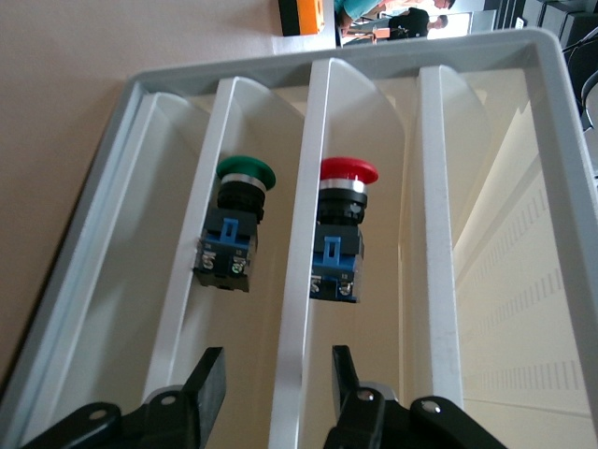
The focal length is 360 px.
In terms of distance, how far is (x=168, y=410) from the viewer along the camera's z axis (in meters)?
0.109

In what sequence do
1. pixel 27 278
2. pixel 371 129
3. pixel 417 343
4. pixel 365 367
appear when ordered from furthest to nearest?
pixel 365 367 > pixel 371 129 > pixel 27 278 > pixel 417 343

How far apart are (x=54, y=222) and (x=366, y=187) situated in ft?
0.615

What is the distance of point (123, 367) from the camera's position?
0.774 ft

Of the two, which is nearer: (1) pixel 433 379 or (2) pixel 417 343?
(1) pixel 433 379

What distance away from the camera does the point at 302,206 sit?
18.9cm

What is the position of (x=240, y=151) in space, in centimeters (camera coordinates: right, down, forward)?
(-4.3, -5.5, 25.6)

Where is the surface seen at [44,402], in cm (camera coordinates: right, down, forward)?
(-13.6, 9.2, 19.0)

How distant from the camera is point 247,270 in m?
0.202

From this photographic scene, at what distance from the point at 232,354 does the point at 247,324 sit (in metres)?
0.022

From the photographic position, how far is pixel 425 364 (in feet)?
0.537

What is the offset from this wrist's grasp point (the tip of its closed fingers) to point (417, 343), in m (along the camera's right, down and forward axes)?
(0.068, -0.005, 0.015)

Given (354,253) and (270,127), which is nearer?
(354,253)

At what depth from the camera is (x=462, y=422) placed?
0.100 metres

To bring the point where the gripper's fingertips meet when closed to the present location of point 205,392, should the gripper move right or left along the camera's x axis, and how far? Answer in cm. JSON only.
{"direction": "left", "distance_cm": 2.5}

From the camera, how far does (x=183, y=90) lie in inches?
10.54

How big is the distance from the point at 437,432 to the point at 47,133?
0.244m

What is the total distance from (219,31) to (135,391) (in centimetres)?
38.0

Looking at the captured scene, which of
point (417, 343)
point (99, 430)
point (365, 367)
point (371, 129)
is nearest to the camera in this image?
point (99, 430)

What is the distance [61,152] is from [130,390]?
160 mm

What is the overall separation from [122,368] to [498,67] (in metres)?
0.307

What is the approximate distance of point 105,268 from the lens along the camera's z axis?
0.730 ft

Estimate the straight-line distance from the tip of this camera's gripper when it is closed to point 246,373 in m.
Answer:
0.094

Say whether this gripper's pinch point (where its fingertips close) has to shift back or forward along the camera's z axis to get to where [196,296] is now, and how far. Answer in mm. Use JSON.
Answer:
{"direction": "forward", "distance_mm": 35}

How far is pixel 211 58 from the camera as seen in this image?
40.0 cm

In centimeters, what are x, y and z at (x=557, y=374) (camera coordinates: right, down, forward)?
(12.9, 7.4, 18.2)

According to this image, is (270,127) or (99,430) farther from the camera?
(270,127)
